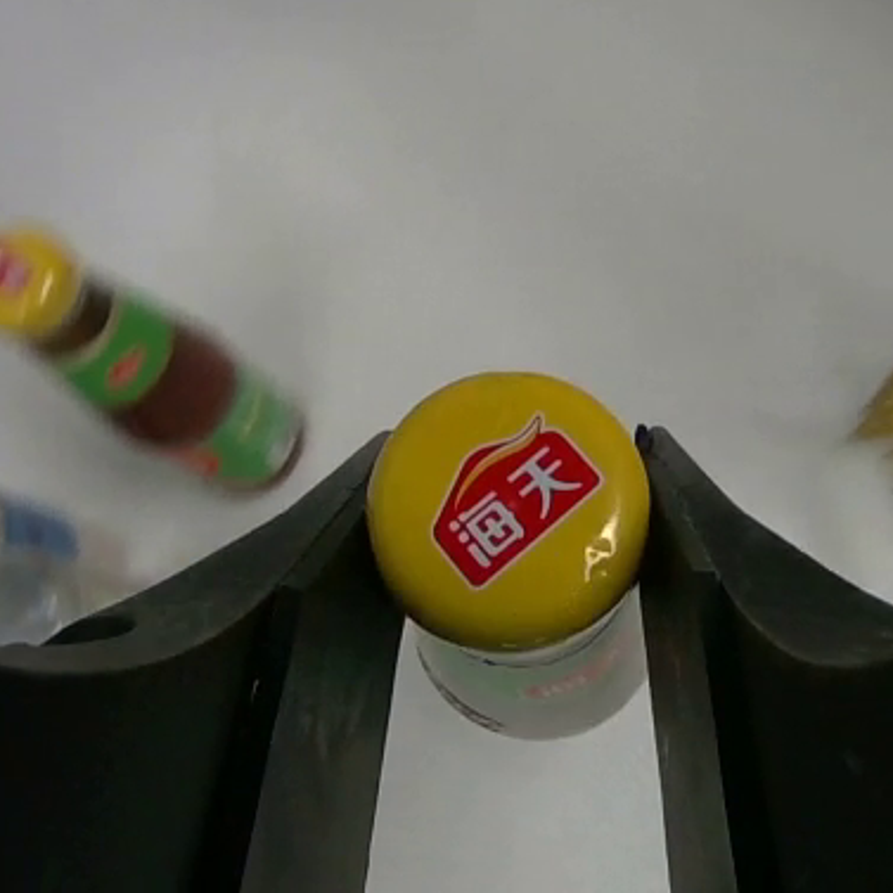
[request] gripper aperture needed for the yellow cap seen at (x=510, y=489)? Use millimetres. Digits only.
[reply] 32
[request] I want to know how far the sauce bottle seen at (x=166, y=384) is from the camera. Use millimetres. Digits only.
[reply] 329
